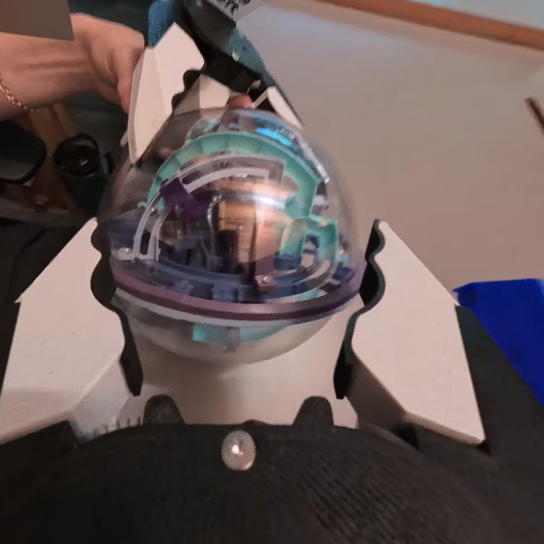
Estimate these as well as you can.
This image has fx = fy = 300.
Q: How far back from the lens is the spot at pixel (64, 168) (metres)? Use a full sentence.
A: The estimated depth of the spot at pixel (64, 168) from the camera is 0.720 metres.
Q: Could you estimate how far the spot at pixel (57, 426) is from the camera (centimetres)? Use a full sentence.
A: The camera sees the spot at pixel (57, 426) at a depth of 5.6 centimetres.
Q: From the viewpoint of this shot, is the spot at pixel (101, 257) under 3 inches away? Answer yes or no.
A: No.
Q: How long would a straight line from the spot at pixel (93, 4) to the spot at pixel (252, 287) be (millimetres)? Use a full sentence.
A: A straight line from the spot at pixel (93, 4) to the spot at pixel (252, 287) would be 2024 millimetres long.
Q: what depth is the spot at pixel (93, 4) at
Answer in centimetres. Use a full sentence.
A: The range from the camera to the spot at pixel (93, 4) is 130.1 centimetres.
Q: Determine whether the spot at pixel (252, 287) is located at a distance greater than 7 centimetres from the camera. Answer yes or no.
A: Yes.
